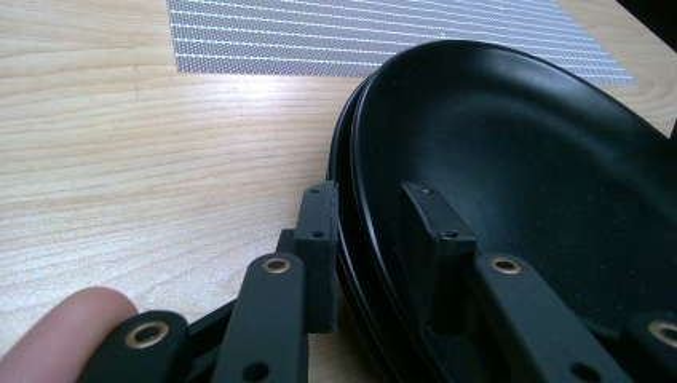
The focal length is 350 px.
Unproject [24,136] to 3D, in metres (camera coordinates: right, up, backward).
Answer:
(-0.122, 0.022, -0.134)

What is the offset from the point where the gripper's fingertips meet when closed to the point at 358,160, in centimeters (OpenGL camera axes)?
(-0.3, 1.7, 0.6)

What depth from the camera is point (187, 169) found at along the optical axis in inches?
5.85

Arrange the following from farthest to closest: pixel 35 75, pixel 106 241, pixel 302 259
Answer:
pixel 35 75 → pixel 106 241 → pixel 302 259

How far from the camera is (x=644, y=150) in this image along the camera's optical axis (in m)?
0.199

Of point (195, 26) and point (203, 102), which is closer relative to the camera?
point (203, 102)

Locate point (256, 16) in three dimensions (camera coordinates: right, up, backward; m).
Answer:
(-0.053, 0.112, -0.220)

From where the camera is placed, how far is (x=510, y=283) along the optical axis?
6.3 centimetres

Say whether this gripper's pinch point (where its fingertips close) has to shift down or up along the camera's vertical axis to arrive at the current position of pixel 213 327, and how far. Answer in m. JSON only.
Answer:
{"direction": "down", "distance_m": 0.019}

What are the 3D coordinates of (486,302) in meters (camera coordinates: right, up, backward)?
(0.027, -0.020, -0.063)

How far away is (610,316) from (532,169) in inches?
3.21

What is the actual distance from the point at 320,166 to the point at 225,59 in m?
0.083

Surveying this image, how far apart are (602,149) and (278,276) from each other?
0.224 meters

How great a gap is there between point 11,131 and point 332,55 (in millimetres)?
166

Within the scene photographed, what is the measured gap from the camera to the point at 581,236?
17.9cm

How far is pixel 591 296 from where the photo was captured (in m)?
0.160

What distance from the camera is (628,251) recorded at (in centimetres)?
17.8

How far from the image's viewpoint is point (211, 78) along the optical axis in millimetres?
180

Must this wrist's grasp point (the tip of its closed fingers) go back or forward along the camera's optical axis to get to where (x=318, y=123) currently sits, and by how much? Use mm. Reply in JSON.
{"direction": "forward", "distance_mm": 74}

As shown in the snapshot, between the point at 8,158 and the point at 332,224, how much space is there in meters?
0.130

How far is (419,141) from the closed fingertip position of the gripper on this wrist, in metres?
0.075

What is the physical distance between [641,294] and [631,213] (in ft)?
0.162

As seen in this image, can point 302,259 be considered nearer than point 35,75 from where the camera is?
Yes

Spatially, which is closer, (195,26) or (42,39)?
(42,39)

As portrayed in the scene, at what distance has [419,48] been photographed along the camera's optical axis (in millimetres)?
175

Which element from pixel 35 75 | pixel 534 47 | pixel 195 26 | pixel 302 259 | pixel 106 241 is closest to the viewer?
pixel 302 259

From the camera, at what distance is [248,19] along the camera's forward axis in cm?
21.7
